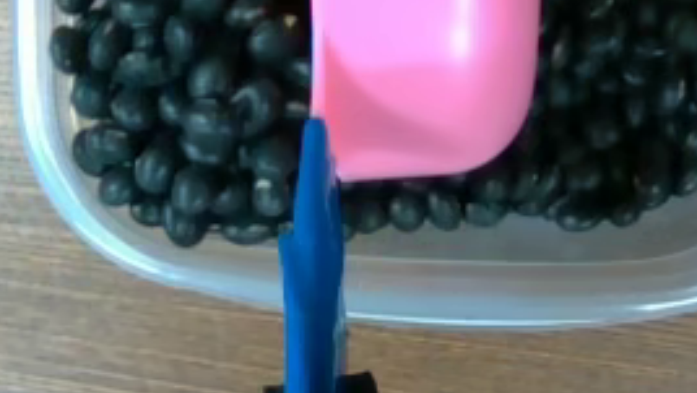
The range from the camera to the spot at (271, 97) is 161 millimetres.
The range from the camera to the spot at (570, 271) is 162 millimetres.
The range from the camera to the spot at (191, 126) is 163 millimetres.
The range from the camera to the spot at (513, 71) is 137 millimetres.
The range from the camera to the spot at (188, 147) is 165 millimetres.
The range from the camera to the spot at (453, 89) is 136 millimetres.
